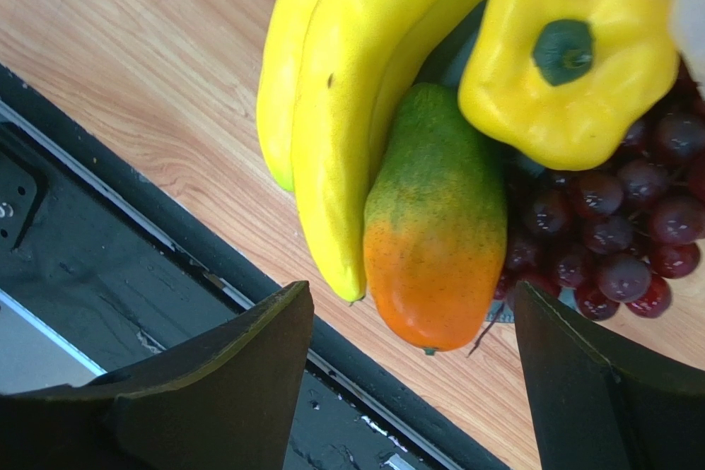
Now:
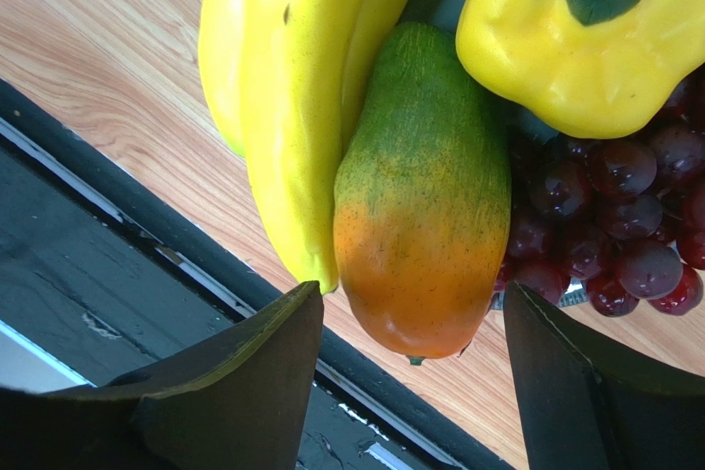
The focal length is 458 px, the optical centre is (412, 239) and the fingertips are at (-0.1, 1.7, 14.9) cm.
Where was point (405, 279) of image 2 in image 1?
[420, 280]
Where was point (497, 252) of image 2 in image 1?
[495, 262]
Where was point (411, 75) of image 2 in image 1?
[425, 124]
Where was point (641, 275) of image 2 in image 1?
[616, 281]
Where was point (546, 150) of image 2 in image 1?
[536, 182]
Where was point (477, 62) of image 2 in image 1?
[475, 113]
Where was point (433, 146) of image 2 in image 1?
[442, 178]
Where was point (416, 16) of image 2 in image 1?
[428, 80]
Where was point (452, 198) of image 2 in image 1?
[457, 217]
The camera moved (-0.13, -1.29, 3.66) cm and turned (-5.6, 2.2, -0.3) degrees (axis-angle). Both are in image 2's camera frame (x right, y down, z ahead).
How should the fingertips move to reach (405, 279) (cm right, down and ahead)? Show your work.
Same point in image 1: (420, 280)
Lens distortion: small
Corrected for the turn = (420, 280) rotated by (5.6, -2.2, 0.3) degrees = (402, 235)
Shift in y = 235 - 279 = -44 px
Pixels from centre = 235 - 239 = -4 px
Depth = (focal length × move down - pixels from centre × move ahead) / shift = (458 × (-1.29) - (-4) × 3.66) / (-44) = (-590.82 - (-14.64)) / (-44) = -576.18 / (-44) = 13.1 cm
Right of the camera = (x - centre x) × depth / focal length = (405 - 412) × 13.1 / 458 = -0.2 cm
Down from the camera = (y - centre y) × depth / focal length = (279 - 239) × 13.1 / 458 = 1.1 cm
From the fingertips = (right, down, depth) - fingertips = (-0.2, 1.1, 13.1) - (-0.1, 1.7, 14.9) = (-0.1, -0.6, -1.8) cm
Between the fingers? maybe
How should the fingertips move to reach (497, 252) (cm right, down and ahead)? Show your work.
Same point in image 1: (495, 262)
Lens distortion: small
Corrected for the turn = (495, 262) rotated by (5.6, -2.2, 0.3) degrees = (477, 218)
Shift in y = 218 - 252 = -34 px
Pixels from centre = 218 - 239 = -21 px
Depth = (focal length × move down - pixels from centre × move ahead) / shift = (458 × (-1.29) - (-21) × 3.66) / (-34) = (-590.82 - (-76.86)) / (-34) = -513.96 / (-34) = 15.1 cm
Right of the camera = (x - centre x) × depth / focal length = (497 - 412) × 15.1 / 458 = 2.8 cm
Down from the camera = (y - centre y) × depth / focal length = (252 - 239) × 15.1 / 458 = 0.4 cm
From the fingertips = (right, down, depth) - fingertips = (2.8, 0.4, 15.1) - (-0.1, 1.7, 14.9) = (2.9, -1.3, 0.2) cm
Between the fingers? maybe
